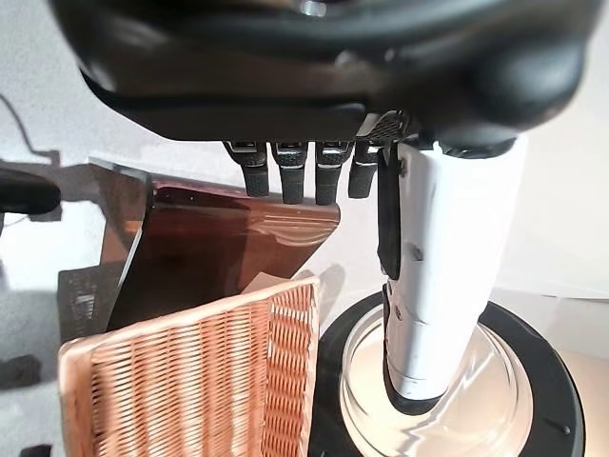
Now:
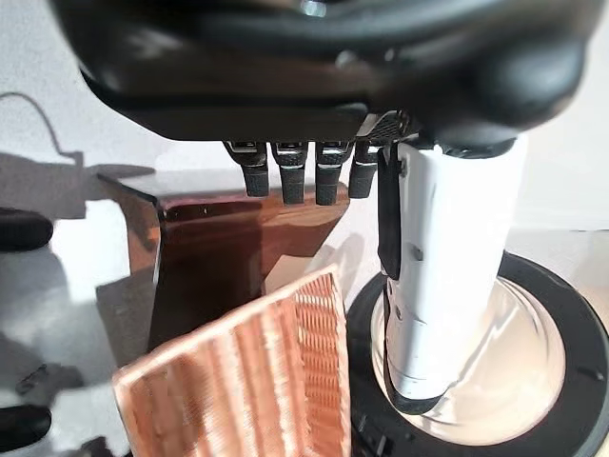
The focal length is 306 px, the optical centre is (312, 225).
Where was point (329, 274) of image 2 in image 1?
[310, 286]
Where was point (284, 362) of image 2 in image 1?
[247, 376]
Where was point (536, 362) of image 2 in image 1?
[505, 410]
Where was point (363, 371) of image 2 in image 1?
[328, 403]
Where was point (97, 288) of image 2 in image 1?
[60, 272]
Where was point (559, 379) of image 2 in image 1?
[525, 429]
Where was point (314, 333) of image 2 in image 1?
[284, 349]
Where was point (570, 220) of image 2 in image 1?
[543, 284]
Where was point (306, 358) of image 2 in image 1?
[272, 376]
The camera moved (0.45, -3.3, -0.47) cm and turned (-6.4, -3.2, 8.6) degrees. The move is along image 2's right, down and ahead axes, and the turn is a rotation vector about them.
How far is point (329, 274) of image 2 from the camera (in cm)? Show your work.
Same point in image 1: (310, 286)
Lens distortion: small
Without the rotation = (310, 286) rotated by (6.4, 3.2, -8.6) degrees = (333, 250)
Shift in y = 250 - 274 = -24 px
Pixels from centre = 250 - 225 = 25 px
Depth = (focal length · move down - pixels from centre · move ahead) / shift = (306 · (-3.3) - 25 · (-0.47)) / (-24) = (-1009.8 - (-11.75)) / (-24) = -998.05 / (-24) = 41.6 cm
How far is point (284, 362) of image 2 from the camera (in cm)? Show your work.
Same point in image 1: (247, 376)
Lens distortion: small
Without the rotation = (247, 376) rotated by (6.4, 3.2, -8.6) degrees = (287, 341)
Shift in y = 341 - 362 = -21 px
Pixels from centre = 341 - 225 = 116 px
Depth = (focal length · move down - pixels from centre · move ahead) / shift = (306 · (-3.3) - 116 · (-0.47)) / (-21) = (-1009.8 - (-54.52)) / (-21) = -955.28 / (-21) = 45.5 cm
